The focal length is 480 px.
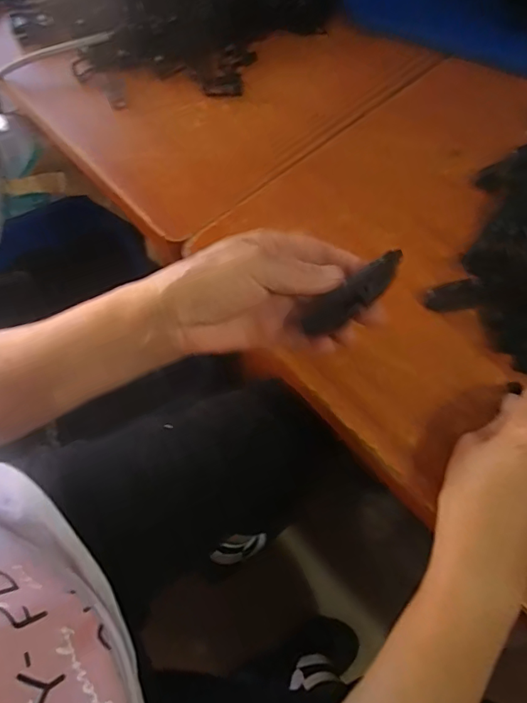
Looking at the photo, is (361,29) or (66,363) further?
(361,29)

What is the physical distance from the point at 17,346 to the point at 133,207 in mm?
166

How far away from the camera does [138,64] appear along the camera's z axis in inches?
19.13

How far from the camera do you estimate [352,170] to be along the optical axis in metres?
0.453

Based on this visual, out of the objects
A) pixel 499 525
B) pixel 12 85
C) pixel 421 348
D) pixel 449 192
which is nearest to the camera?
pixel 499 525

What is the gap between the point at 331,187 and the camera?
443 mm

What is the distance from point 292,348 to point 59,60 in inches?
15.53

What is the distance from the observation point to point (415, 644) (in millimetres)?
280

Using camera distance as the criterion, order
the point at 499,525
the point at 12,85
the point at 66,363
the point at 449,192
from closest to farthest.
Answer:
the point at 499,525
the point at 66,363
the point at 449,192
the point at 12,85

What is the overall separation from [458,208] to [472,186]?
0.030 metres

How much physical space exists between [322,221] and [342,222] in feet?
0.058

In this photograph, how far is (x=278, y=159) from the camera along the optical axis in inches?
17.90

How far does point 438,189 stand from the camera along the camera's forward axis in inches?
17.28

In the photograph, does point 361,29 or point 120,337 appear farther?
point 361,29

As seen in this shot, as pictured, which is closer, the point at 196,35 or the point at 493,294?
the point at 493,294

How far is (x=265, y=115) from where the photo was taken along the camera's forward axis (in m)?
0.476

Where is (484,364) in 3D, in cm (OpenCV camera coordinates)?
(17.3, 1.0, 37.8)

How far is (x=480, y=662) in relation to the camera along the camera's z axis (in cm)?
27.4

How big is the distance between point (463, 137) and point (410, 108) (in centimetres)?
6.1

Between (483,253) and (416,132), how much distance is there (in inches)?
6.04

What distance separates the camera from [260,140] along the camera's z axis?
0.463m

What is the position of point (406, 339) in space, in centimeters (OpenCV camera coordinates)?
(11.5, -1.0, 38.7)

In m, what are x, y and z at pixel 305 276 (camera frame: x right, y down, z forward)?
(0.027, -0.049, 0.311)
